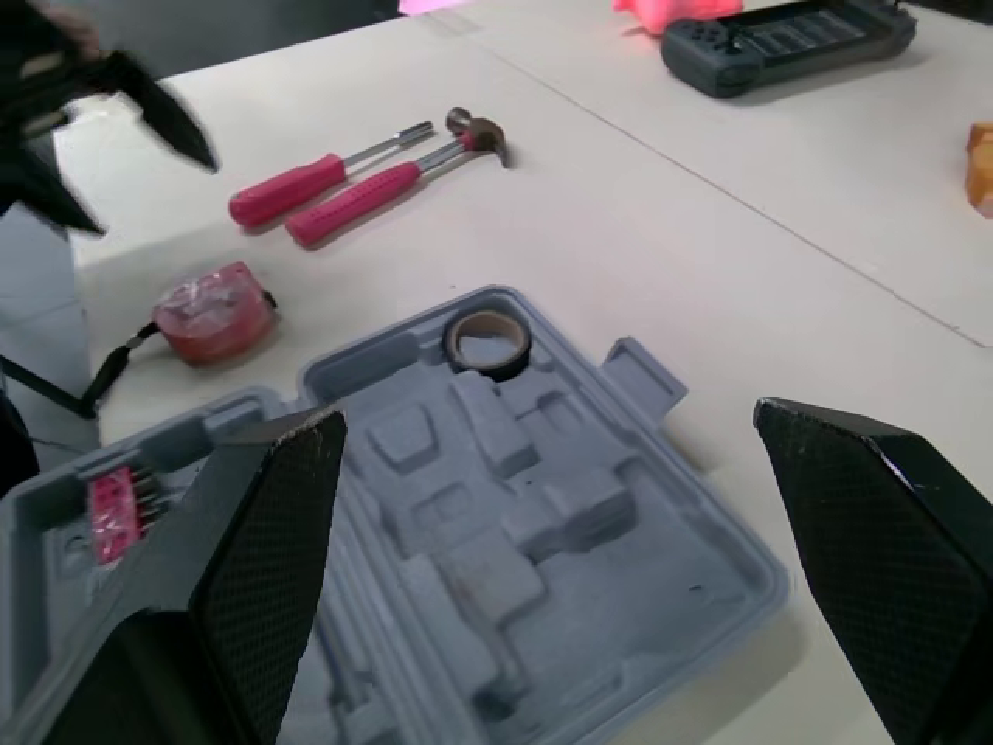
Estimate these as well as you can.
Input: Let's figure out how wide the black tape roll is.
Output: 4.4 cm
